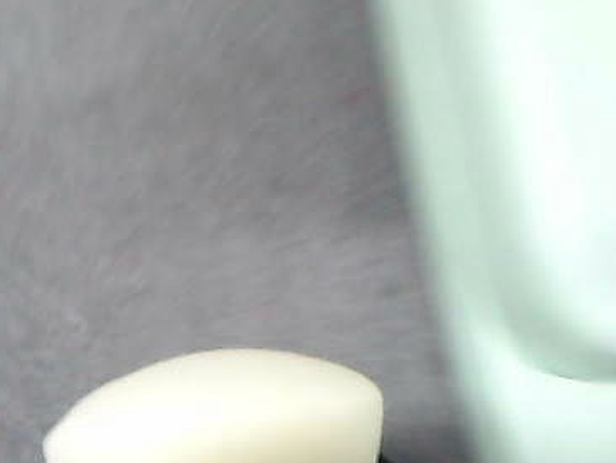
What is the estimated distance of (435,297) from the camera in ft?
0.81

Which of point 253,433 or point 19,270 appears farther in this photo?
point 19,270

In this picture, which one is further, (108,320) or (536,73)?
(108,320)

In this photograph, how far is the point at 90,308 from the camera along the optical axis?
0.753 feet

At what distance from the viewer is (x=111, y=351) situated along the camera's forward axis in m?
0.23

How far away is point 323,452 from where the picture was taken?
8.6 centimetres

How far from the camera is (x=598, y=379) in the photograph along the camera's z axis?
192mm

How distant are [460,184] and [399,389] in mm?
83

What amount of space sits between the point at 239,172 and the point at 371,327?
66mm

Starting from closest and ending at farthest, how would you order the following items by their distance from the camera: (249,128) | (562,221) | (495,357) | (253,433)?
1. (253,433)
2. (562,221)
3. (495,357)
4. (249,128)

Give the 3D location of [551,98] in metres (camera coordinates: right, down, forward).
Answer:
(0.052, -0.028, 0.173)

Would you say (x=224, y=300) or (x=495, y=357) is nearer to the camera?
(x=495, y=357)

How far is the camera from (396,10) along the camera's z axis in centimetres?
20.7

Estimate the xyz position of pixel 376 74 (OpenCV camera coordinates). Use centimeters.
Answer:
(2.3, -5.3, 26.5)

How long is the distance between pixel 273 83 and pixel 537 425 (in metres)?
0.14

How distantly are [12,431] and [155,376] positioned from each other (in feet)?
0.49

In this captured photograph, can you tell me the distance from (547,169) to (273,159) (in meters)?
0.10

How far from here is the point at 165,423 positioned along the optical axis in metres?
0.08

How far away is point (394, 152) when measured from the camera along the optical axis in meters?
0.26

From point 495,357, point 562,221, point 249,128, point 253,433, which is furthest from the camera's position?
point 249,128

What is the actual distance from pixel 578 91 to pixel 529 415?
76 mm

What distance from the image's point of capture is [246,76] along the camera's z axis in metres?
0.26

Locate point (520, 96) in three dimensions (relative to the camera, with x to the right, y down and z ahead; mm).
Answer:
(46, -29, 173)
